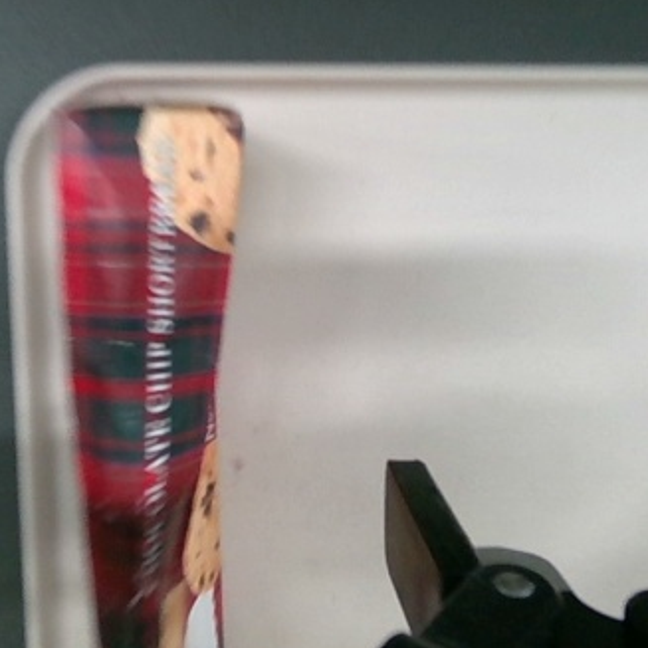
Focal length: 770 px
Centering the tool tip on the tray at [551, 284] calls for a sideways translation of 132 mm right.
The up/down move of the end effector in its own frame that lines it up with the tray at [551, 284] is 12 mm up.
